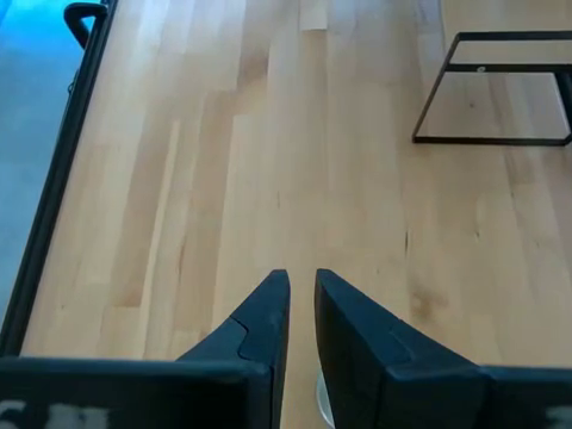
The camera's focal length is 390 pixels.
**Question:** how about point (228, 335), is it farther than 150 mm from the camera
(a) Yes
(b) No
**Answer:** (b)

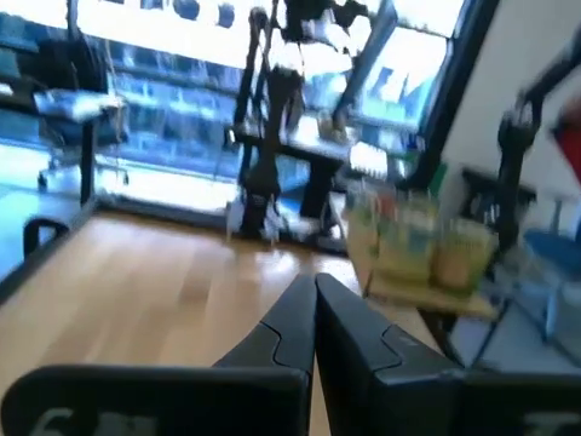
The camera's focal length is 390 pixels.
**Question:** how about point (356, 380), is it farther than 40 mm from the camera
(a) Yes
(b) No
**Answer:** (a)

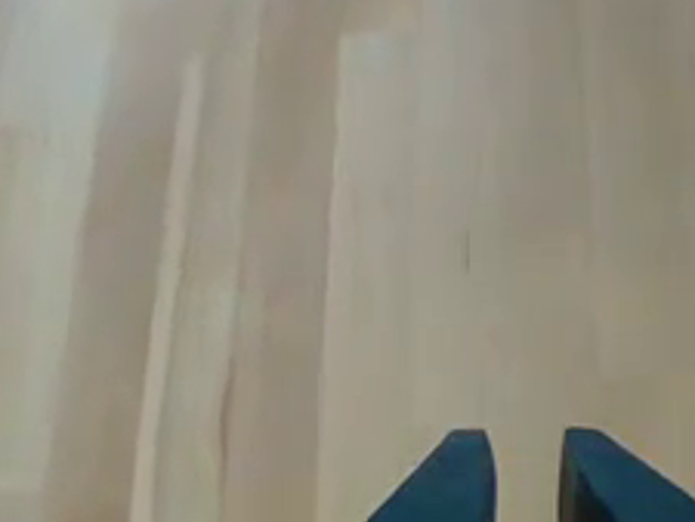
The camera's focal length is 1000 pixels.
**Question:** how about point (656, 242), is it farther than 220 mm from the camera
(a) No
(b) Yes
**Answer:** (b)

